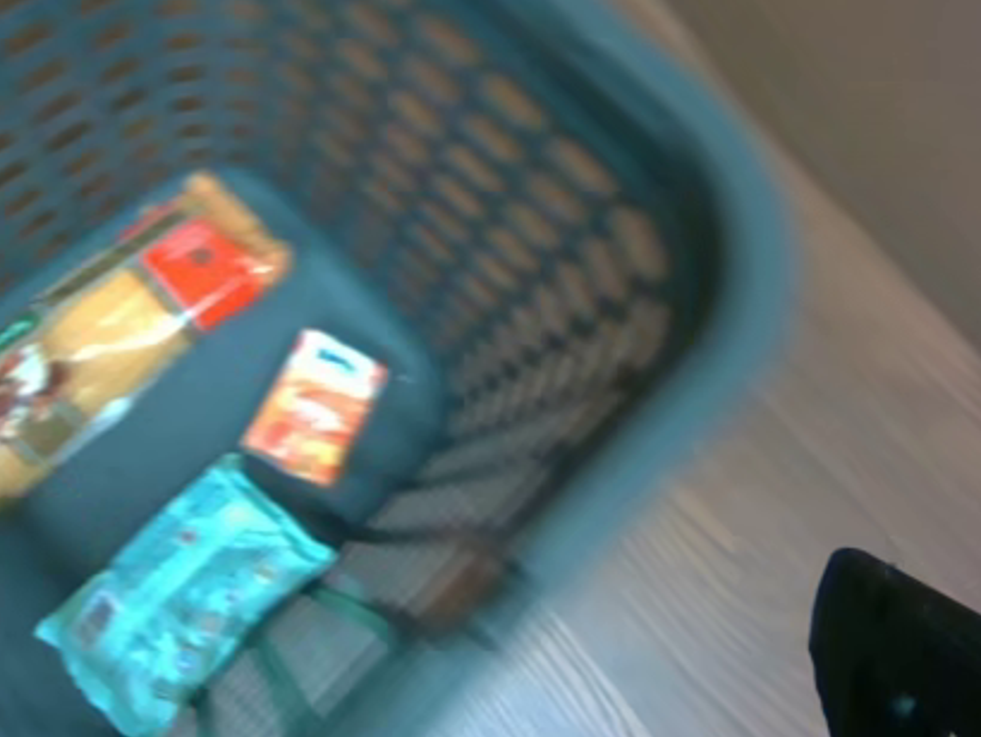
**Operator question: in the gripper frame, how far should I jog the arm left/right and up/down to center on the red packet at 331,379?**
3.2cm to the left; 14.6cm down

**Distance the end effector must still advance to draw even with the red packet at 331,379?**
29.9cm

